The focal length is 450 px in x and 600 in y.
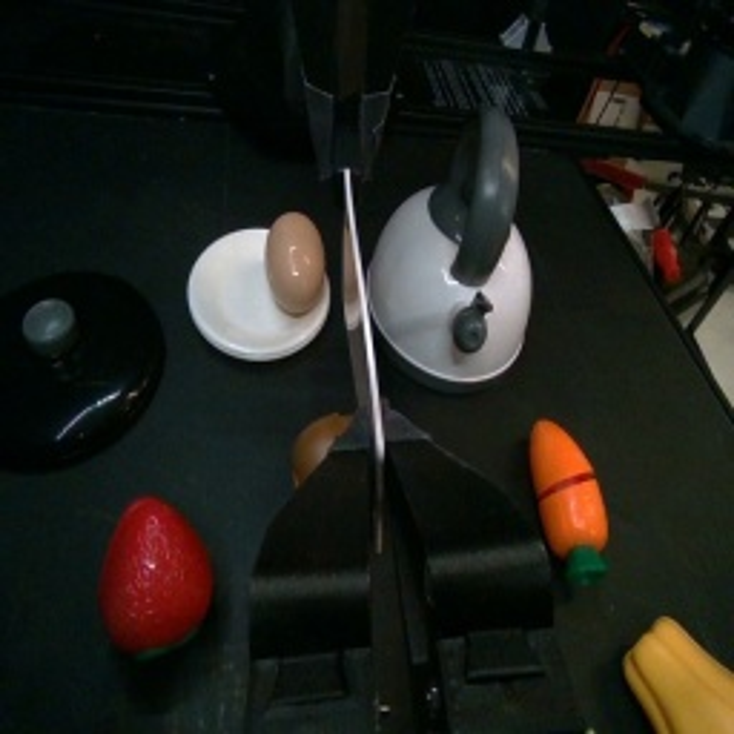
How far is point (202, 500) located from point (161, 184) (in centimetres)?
25.2

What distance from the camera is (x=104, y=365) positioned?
0.944ft

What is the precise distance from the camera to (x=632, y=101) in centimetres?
69.7

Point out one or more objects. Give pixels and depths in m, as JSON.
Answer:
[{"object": "white kettle", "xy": [460, 288], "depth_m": 0.304}, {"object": "red strawberry", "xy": [159, 574], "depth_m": 0.202}, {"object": "small white plate", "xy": [230, 308], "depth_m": 0.341}, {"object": "brown egg", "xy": [296, 259], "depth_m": 0.327}, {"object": "round black lid", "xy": [64, 359], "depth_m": 0.282}]

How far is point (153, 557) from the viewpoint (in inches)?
8.00

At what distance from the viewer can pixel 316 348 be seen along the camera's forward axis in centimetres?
34.8

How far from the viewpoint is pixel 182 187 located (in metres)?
0.417

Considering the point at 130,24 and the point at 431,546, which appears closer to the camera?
the point at 431,546

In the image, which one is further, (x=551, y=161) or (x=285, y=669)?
(x=551, y=161)

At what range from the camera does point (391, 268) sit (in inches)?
13.01

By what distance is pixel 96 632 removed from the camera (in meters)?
0.225

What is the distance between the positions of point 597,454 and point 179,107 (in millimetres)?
477

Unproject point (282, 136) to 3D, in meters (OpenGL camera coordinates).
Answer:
(-0.080, 0.183, -0.464)

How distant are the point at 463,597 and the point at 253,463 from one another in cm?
23.5

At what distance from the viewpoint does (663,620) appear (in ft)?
0.835

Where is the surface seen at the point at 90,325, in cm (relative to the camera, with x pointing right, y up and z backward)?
(-18.2, 2.3, -30.1)

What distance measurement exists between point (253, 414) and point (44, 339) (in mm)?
132

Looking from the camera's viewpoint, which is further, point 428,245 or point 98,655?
point 428,245
